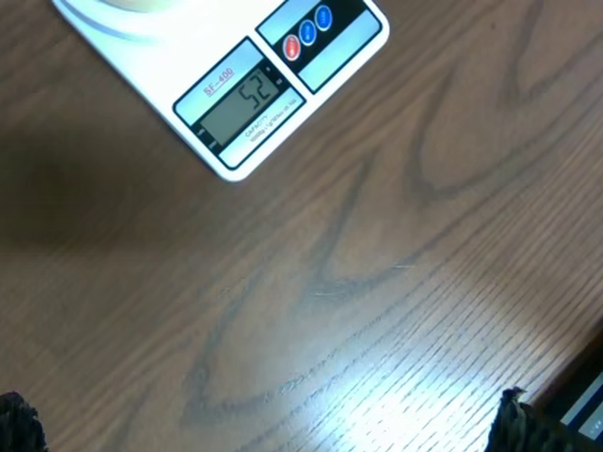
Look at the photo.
Q1. What lateral and vertical jog brings the TCP onto the line toward the scale at (237,64)?
A) left: 0.02 m, down: 0.05 m
B) left: 0.02 m, up: 0.05 m
A1. B

Q2. gripper pushed 0.1 m where it points... still short of the scale at (237,64)?
A) Yes
B) No
A2. A

